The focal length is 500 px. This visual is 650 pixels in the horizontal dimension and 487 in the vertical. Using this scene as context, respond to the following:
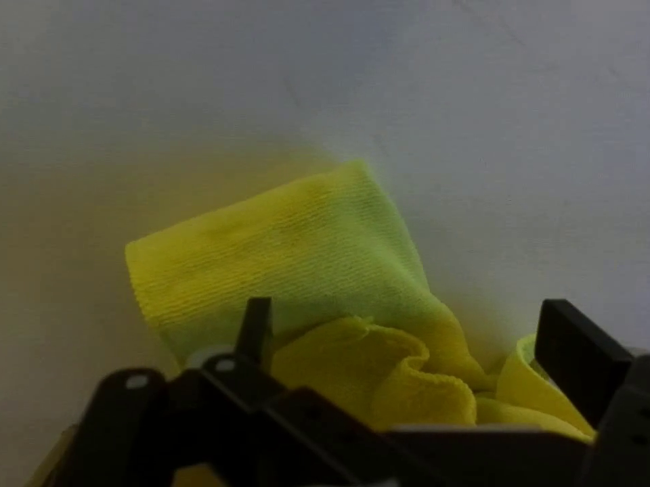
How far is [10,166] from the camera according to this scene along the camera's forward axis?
23.4 cm

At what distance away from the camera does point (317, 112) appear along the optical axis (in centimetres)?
23.3

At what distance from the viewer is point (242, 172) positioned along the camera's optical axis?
0.240 meters

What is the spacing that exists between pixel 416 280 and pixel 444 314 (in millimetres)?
20

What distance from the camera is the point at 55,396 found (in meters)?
0.272

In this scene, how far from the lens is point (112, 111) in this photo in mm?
229

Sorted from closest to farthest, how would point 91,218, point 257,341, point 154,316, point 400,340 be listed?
point 257,341, point 154,316, point 400,340, point 91,218

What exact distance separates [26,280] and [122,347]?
0.059 m

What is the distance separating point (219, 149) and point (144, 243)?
6.5 cm

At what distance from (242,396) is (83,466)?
0.031 m

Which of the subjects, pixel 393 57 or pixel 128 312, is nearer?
pixel 393 57

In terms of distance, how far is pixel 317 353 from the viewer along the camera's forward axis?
0.697 feet

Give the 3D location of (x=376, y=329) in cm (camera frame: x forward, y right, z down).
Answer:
(21.1, 2.2, 3.6)

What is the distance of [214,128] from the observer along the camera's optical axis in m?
0.233

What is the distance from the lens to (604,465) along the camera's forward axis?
7.7 cm

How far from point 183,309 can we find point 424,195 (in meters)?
0.130

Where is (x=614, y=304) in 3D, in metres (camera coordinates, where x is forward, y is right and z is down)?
(0.270, 0.155, 0.033)

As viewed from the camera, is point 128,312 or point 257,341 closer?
point 257,341

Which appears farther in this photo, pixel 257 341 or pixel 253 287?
pixel 253 287

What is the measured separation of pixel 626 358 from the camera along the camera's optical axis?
0.125 meters

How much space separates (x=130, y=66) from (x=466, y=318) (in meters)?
0.209

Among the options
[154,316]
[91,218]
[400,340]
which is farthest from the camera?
[91,218]

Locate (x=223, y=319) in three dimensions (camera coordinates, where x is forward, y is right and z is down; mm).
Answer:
(185, -38, 29)
